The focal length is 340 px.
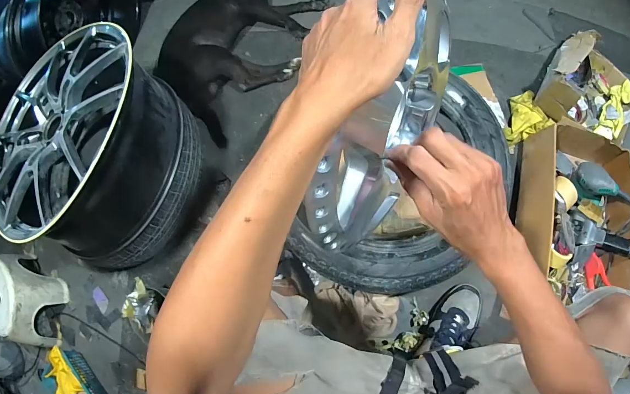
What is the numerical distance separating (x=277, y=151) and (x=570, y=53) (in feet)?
3.111

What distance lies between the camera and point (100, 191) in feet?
1.865

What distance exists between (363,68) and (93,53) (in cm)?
77.6

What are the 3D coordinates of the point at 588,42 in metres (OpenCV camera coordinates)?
(0.790, -0.477, 0.683)

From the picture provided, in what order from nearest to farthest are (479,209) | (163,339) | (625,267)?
(163,339) → (479,209) → (625,267)

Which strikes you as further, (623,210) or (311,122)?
(623,210)

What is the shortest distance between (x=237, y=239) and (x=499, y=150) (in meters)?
0.624

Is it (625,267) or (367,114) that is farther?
(625,267)

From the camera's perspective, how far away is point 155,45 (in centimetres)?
105.1

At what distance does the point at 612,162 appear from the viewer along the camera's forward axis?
0.632 meters

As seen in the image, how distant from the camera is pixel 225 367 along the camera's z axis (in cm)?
21.6

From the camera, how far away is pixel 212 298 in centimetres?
19.6

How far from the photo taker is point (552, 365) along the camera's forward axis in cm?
25.7

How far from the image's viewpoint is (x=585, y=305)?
0.368 meters

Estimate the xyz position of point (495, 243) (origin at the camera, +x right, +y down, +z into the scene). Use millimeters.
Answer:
(169, 43, 287)

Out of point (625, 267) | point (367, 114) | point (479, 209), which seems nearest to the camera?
point (479, 209)

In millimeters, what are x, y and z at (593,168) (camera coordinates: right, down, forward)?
(651, -76, 602)

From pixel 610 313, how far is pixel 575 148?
0.550 m

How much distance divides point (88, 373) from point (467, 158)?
1114 millimetres

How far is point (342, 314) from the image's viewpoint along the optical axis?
26.26 inches

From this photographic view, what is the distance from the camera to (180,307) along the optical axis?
19.6 centimetres

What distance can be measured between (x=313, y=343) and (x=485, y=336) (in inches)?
21.42
